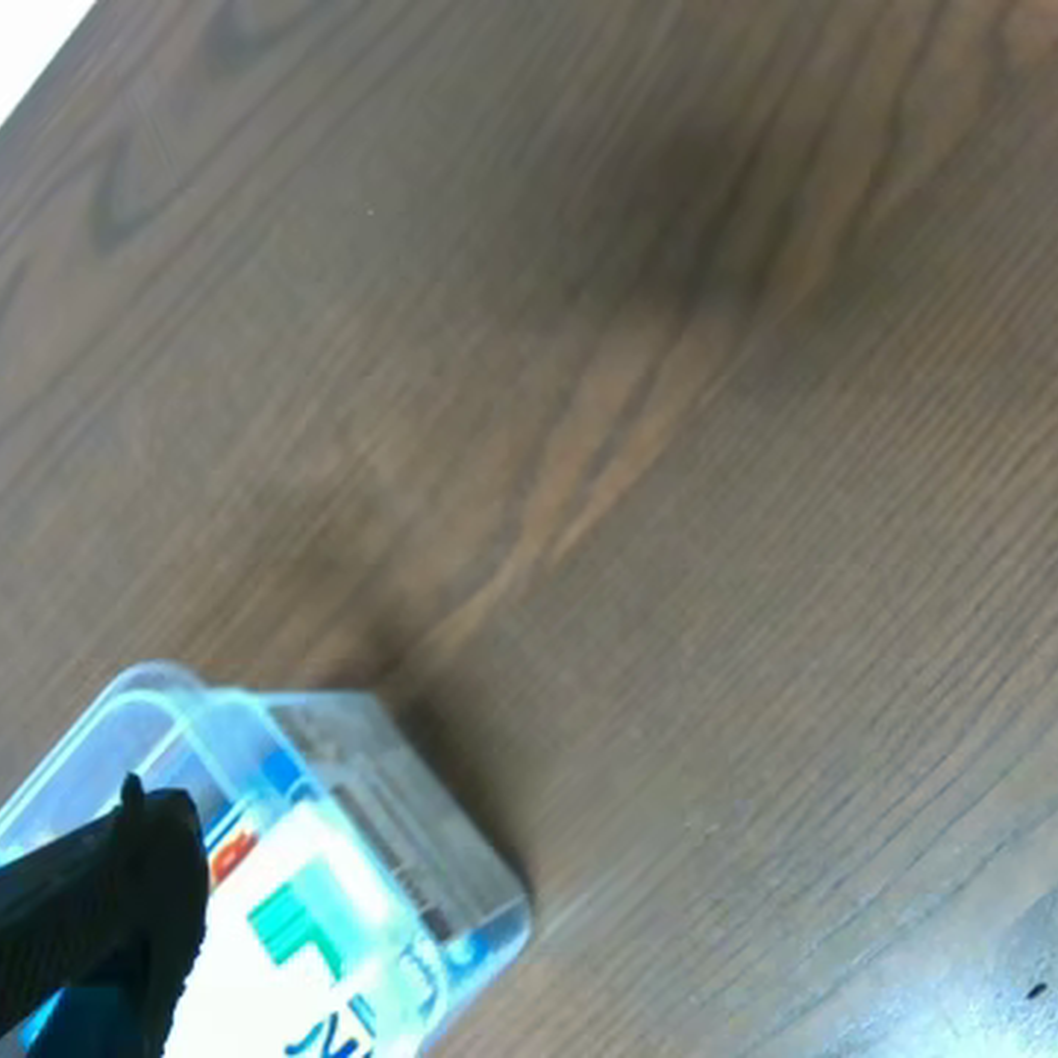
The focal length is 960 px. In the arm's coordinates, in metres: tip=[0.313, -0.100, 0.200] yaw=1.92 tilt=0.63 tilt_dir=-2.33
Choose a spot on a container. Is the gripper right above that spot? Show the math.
Container: at (365, 915)
Going straight down, the gripper lands at: (888, 720)
Error right in the picture ~ -0.142 m
Error up in the picture ~ -0.055 m
Picture right, in the arm's axes = (cos(yaw), sin(yaw)) = (cos(1.92), sin(1.92)) = (-0.342, 0.940)
Picture up, in the arm's axes = (-sin(yaw), cos(yaw)) = (-0.940, -0.342)
Move = error right * picture right + error up * picture up = -0.142 * (-0.342, 0.940) + (-0.055) * (-0.940, -0.342) = (0.100, -0.115) m
Goal = tip + move = (0.313, -0.100) + (0.100, -0.115) = (0.413, -0.215) m
Distance to move = sqrt(0.100**2 + (-0.115)**2) = 0.152 m
Lined up (within 0.02 m)? 0.152 >= 0.02, so no
